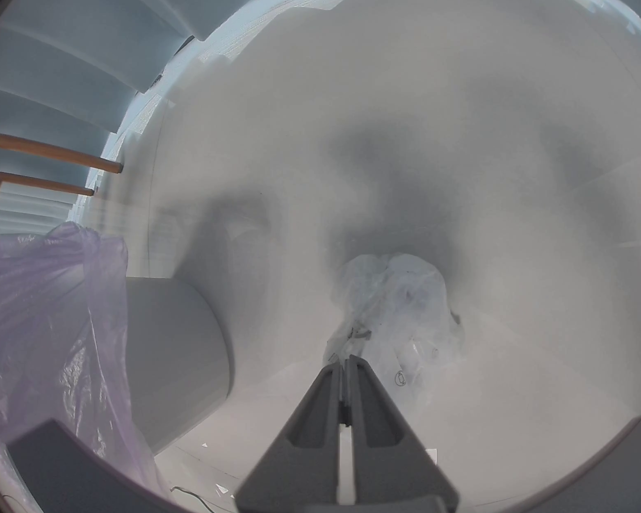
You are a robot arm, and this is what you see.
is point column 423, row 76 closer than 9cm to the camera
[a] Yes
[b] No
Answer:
[b] No
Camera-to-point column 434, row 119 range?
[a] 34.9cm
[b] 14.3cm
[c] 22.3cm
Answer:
[b] 14.3cm
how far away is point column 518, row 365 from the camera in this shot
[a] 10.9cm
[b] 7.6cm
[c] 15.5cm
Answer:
[a] 10.9cm
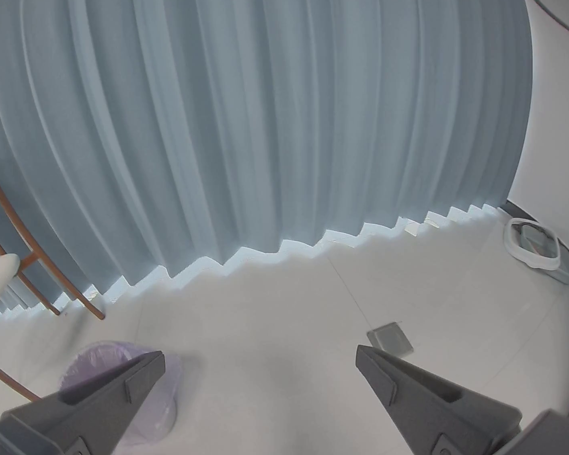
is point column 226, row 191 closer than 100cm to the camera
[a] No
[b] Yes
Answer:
[b] Yes
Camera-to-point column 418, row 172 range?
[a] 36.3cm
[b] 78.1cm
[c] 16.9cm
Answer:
[b] 78.1cm
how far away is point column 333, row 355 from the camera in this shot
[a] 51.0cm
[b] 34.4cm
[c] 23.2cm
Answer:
[a] 51.0cm
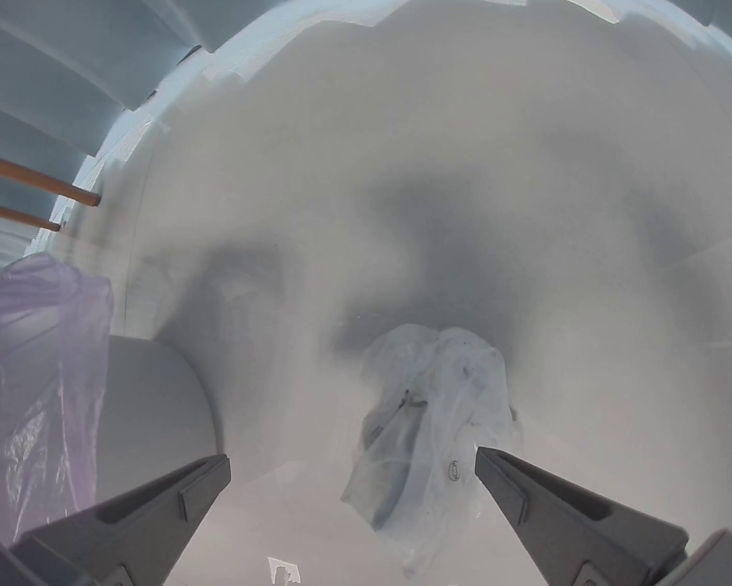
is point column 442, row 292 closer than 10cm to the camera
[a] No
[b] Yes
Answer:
[a] No
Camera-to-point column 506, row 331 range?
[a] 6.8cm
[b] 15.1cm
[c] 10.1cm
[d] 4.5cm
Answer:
[b] 15.1cm
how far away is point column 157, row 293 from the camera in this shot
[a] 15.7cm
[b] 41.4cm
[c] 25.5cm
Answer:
[c] 25.5cm
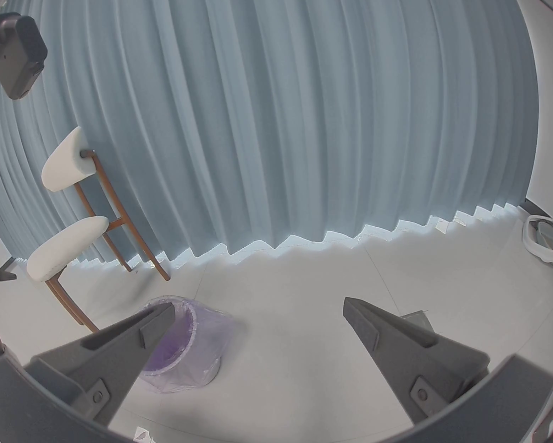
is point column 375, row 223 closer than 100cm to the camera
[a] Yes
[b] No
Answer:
[a] Yes
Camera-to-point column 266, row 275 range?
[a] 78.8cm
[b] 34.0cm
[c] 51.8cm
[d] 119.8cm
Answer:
[a] 78.8cm
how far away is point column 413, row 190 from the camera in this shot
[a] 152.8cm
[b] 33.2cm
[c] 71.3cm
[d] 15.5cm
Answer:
[c] 71.3cm
